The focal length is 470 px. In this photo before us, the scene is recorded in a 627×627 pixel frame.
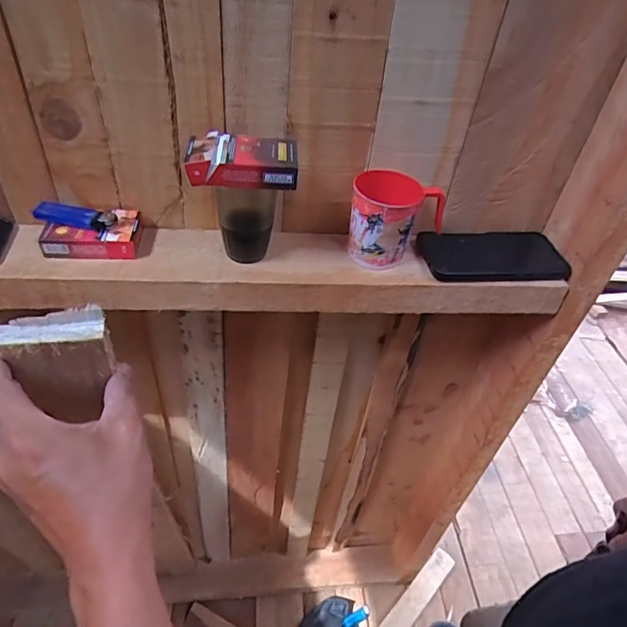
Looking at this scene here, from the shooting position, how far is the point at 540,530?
4.378ft

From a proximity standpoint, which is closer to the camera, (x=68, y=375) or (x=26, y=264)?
(x=68, y=375)

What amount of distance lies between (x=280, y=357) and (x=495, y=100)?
16.67 inches

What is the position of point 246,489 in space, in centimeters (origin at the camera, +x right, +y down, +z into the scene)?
(-13.2, 34.7, 93.3)

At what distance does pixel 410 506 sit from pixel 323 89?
0.920m

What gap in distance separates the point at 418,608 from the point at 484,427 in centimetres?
69.0

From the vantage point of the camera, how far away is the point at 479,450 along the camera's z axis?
76.0cm

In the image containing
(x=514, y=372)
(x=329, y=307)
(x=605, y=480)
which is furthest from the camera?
(x=605, y=480)

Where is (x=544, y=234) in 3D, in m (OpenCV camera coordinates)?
(0.277, -0.094, 0.567)

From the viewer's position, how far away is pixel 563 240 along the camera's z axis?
0.531m

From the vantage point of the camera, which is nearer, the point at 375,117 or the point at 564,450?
the point at 375,117

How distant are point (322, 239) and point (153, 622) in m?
0.397

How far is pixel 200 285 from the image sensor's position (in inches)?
18.83

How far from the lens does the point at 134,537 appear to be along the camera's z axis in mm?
265

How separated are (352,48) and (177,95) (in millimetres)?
165

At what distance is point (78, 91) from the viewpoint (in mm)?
426

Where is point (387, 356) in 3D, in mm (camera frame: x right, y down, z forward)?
(108, 62, 694)

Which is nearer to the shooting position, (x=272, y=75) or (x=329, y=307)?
(x=272, y=75)

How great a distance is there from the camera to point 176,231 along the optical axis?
52.7cm

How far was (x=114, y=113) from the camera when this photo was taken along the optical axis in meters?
0.442

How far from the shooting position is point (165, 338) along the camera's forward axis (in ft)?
2.095

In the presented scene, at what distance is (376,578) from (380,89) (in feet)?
3.783

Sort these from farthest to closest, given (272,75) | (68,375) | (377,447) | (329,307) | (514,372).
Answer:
(377,447) → (514,372) → (329,307) → (272,75) → (68,375)
